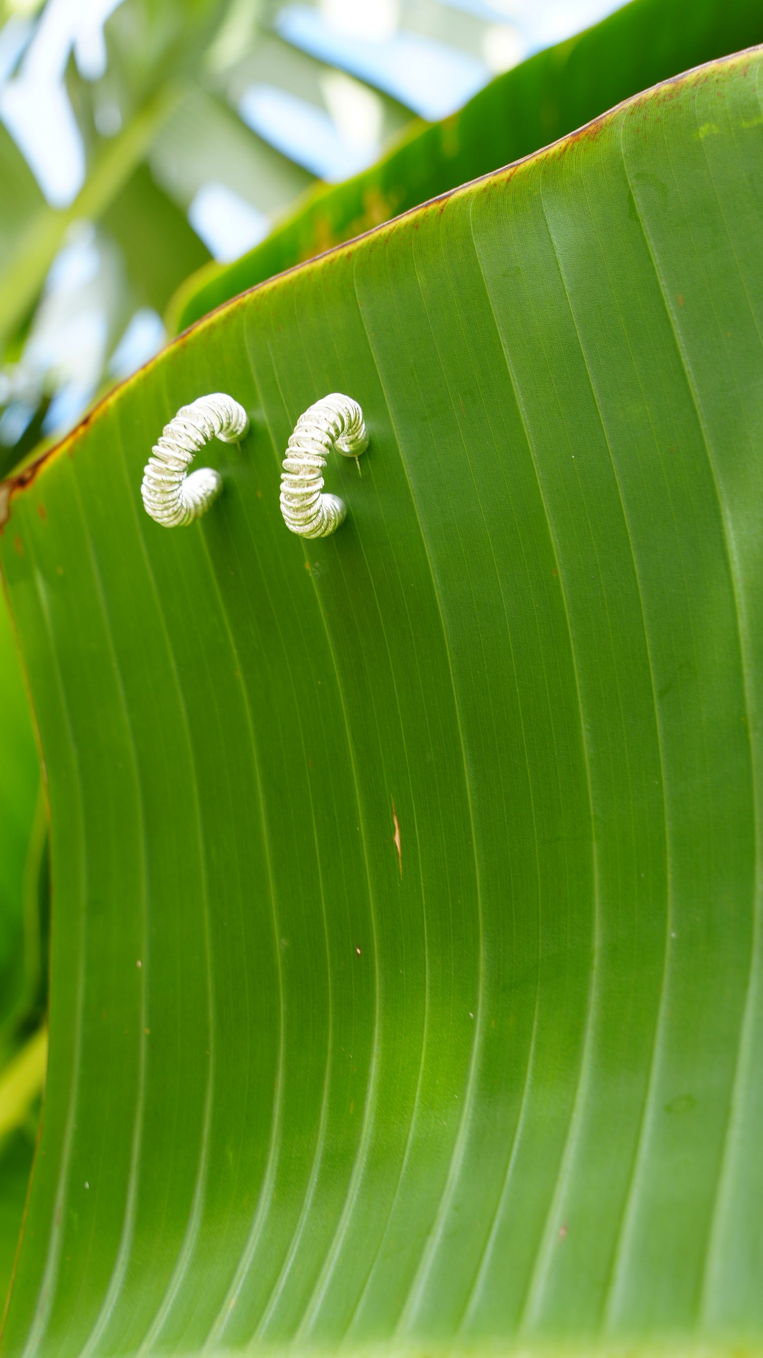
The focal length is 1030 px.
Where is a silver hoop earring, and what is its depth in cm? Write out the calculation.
Pixel: (311, 462)
Edges: (300, 537), (340, 393)
Apparent span = √((340 − 300)² + (537 − 393)²) = 149 px
Real span ≈ 2.3 cm
Distance = focal length × real span / apparent span = 1030 × 2.3 / 149 = 15.9 cm
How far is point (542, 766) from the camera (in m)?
0.16
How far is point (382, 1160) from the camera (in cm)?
16.2
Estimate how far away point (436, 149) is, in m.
0.20
